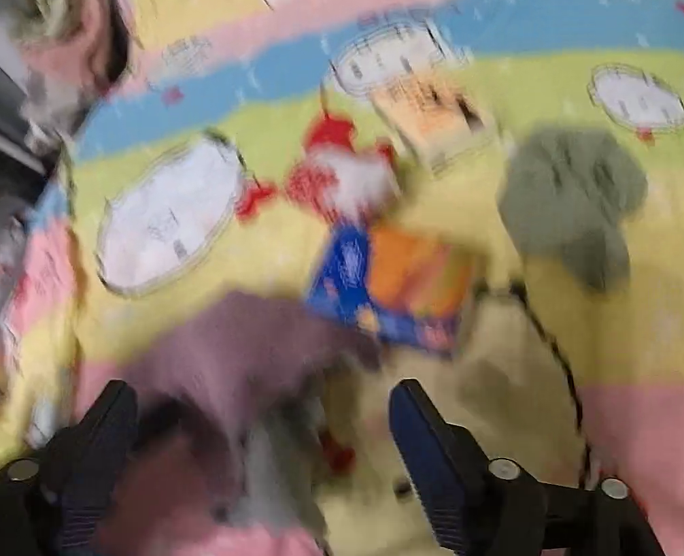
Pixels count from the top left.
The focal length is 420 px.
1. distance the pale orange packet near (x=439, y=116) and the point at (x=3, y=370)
Looks like 39.3 centimeters.
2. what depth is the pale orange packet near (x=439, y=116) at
It's 22.7 centimeters away.
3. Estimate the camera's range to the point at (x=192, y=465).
The point at (x=192, y=465) sits about 18.9 centimeters away.
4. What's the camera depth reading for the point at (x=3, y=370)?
About 27.1 centimeters.
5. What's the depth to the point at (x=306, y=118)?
Maybe 30.9 centimeters.
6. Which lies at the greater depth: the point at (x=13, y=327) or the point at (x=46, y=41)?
The point at (x=46, y=41) is deeper.
